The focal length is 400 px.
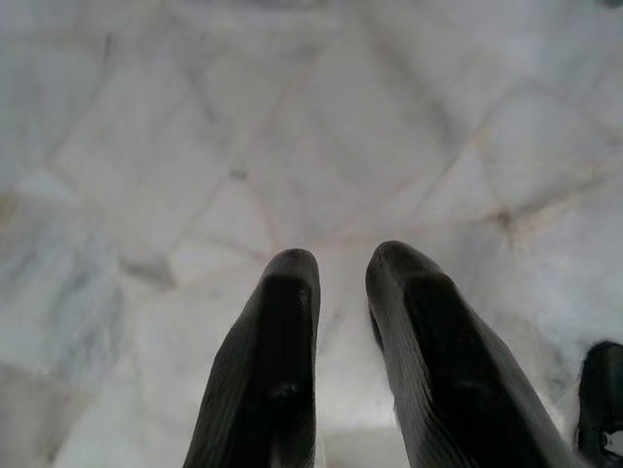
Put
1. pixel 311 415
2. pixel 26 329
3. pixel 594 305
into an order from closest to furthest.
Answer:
pixel 311 415 → pixel 594 305 → pixel 26 329

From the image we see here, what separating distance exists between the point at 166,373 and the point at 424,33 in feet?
2.656

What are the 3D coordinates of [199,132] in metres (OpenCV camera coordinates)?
(-0.234, -0.207, 0.796)

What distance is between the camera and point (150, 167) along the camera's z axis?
803 mm

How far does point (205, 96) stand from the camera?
0.805 metres

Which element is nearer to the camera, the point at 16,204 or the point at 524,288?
the point at 524,288

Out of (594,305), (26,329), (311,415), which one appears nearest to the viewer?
(311,415)

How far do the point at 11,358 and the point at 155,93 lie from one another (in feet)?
2.043

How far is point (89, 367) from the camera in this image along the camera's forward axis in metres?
0.772

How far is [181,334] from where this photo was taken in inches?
28.62

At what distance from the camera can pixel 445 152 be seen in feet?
2.238

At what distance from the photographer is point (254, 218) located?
2.385 feet

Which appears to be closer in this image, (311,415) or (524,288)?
(311,415)

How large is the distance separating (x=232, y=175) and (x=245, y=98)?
0.535 feet

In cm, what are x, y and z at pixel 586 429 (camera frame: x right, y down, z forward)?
(43.0, 30.8, 62.1)

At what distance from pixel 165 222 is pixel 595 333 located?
781 mm

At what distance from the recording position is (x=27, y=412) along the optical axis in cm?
79.9

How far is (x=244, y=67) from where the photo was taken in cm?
80.5

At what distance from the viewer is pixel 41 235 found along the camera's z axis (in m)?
0.824

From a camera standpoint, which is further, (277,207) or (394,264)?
(277,207)

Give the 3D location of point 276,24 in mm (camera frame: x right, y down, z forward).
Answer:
(-78, -433, 812)

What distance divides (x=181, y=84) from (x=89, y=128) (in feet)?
0.716

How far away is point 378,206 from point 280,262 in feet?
2.030
